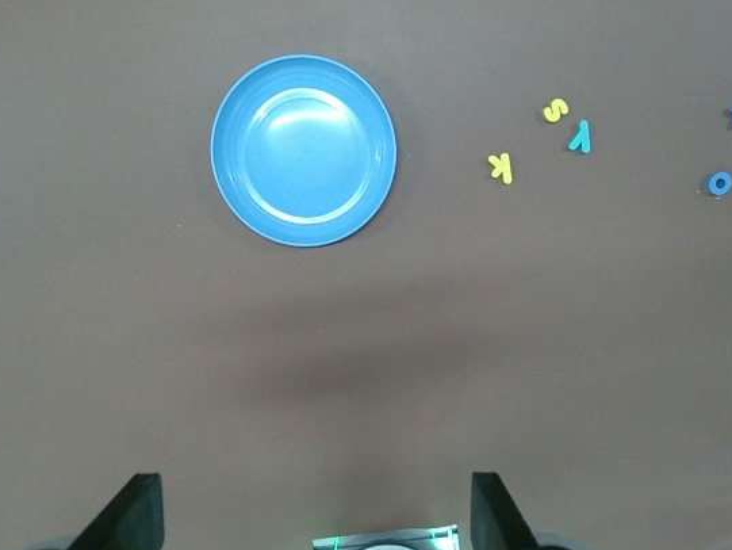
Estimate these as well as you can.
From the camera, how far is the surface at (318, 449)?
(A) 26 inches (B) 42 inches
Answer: A
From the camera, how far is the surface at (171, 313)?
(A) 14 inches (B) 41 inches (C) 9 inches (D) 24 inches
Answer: D
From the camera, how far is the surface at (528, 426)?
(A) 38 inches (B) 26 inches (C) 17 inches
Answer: B
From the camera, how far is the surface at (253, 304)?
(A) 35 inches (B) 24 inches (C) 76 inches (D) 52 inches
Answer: B
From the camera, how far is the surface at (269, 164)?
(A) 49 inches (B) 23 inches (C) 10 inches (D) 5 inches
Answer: B
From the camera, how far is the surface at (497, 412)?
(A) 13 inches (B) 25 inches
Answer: B
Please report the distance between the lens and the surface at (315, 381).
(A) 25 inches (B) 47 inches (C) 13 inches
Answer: A
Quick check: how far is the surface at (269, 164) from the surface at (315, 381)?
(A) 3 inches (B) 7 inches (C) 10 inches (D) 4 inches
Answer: C
